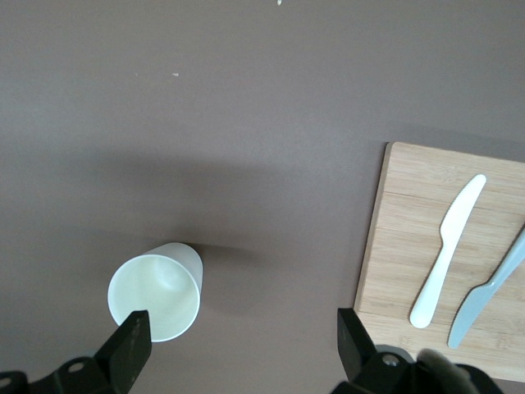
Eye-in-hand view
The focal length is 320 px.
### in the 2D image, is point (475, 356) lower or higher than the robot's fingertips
lower

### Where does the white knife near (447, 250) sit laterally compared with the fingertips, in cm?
20.5 centimeters to the right

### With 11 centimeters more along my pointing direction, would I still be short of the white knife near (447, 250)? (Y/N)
Y

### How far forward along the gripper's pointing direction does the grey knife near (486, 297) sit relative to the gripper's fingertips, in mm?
around 166 millimeters

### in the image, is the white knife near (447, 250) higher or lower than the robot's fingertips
higher

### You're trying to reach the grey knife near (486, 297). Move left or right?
right

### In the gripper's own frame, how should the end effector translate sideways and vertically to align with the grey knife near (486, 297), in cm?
25.2 centimeters to the right, 6.7 centimeters down

